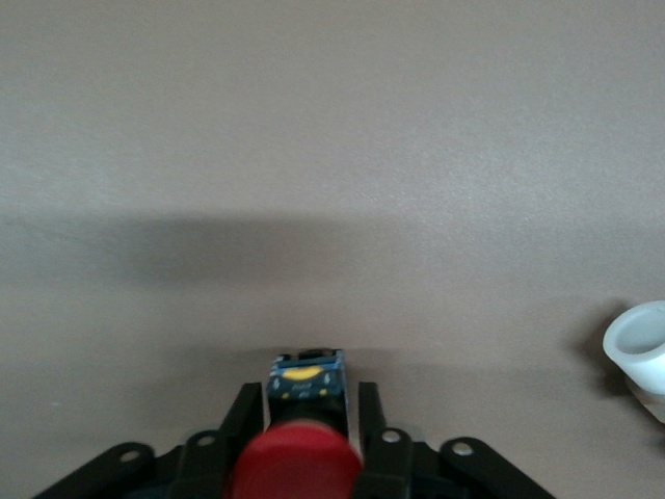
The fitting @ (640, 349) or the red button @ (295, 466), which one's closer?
The red button
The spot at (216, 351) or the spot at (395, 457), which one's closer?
The spot at (395, 457)
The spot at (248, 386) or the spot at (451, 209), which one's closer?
The spot at (248, 386)
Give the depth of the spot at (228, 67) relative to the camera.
175 mm
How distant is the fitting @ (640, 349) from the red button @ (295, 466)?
149 mm
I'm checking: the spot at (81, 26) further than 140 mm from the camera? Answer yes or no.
Yes
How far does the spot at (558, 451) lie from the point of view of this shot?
193 mm
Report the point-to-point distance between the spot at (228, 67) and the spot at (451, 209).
117 mm
